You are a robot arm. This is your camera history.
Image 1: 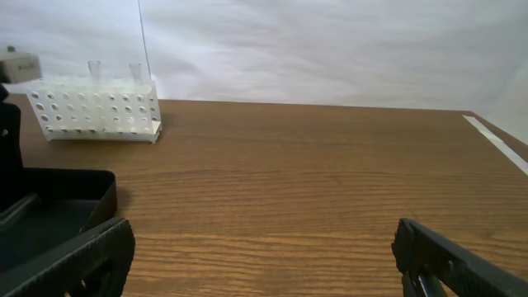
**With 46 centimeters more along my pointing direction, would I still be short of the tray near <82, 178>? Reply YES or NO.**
NO.

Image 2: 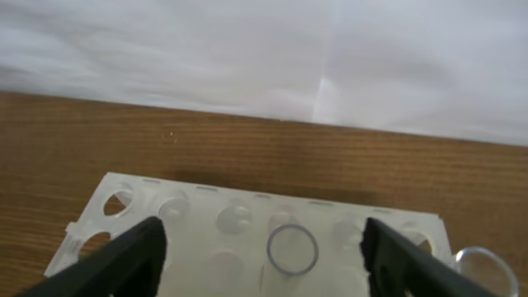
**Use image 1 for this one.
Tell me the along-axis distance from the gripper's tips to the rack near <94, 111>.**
32.8 centimeters or so.

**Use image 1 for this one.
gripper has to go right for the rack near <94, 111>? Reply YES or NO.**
NO.

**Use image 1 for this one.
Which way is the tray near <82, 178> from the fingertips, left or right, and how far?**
Just about 21.9 centimeters left.

